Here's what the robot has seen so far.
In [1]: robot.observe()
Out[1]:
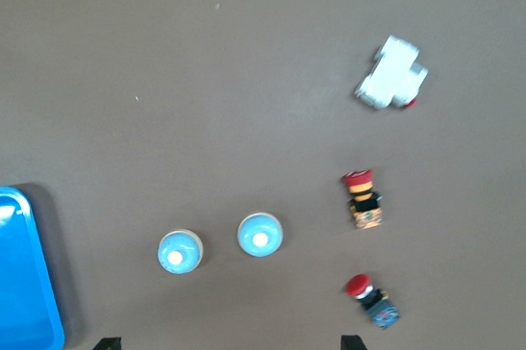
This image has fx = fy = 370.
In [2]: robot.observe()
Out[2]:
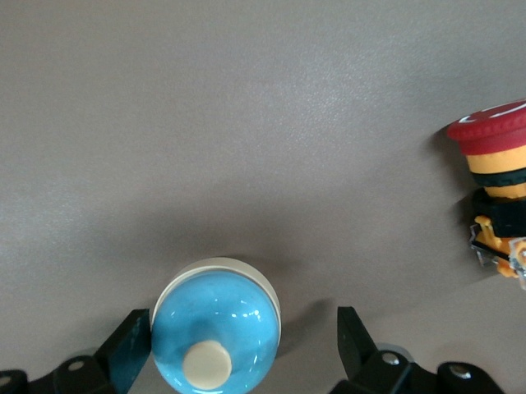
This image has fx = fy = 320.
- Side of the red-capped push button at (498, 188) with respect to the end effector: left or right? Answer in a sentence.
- In the photo, the red-capped push button at (498, 188) is found to the right of the gripper.
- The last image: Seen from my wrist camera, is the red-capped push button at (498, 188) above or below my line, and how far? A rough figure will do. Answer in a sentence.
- On the wrist cam picture, the red-capped push button at (498, 188) is away from where the fingers aim, vertically, by 3 inches up.
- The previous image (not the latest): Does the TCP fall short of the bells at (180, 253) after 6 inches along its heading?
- yep
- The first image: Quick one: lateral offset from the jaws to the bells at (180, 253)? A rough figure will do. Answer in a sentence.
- The side offset from the fingertips to the bells at (180, 253) works out to 4 inches to the left.
